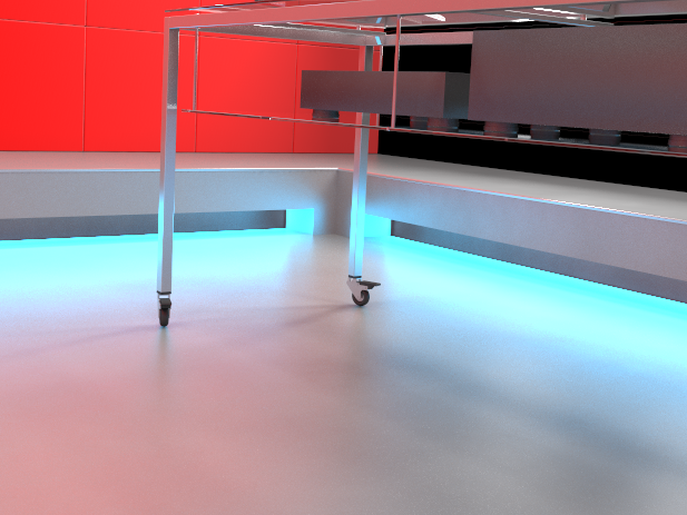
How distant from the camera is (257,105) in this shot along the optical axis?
14.4ft

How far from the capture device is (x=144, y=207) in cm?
329

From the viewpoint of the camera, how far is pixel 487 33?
1.53 meters

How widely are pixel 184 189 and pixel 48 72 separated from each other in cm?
91

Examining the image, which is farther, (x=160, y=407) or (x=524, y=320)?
(x=524, y=320)

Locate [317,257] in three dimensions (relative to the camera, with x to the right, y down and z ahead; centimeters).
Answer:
(-8, 0, 321)

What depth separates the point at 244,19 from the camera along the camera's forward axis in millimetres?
1829

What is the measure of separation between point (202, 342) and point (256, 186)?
1.52 m

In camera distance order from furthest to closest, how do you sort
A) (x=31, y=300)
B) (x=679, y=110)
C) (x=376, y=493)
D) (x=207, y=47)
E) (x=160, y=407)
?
1. (x=207, y=47)
2. (x=31, y=300)
3. (x=160, y=407)
4. (x=376, y=493)
5. (x=679, y=110)

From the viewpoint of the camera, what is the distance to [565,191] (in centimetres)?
320

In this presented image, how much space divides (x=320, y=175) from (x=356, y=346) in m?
1.66

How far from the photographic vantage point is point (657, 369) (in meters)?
2.03

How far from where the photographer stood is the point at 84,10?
3865 millimetres

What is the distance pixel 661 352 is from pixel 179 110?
2.57 metres

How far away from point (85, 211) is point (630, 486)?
2.21m

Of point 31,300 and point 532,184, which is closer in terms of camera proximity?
point 31,300

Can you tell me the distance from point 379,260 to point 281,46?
1.60 metres

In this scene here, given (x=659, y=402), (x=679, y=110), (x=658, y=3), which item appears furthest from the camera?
(x=659, y=402)

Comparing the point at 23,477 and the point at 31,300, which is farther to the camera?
the point at 31,300

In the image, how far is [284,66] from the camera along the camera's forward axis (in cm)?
444

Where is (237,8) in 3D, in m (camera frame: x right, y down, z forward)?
(-0.21, -0.49, 1.91)

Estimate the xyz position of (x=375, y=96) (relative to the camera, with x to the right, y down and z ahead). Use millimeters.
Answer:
(58, -291, 1767)

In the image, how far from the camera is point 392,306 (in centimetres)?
251
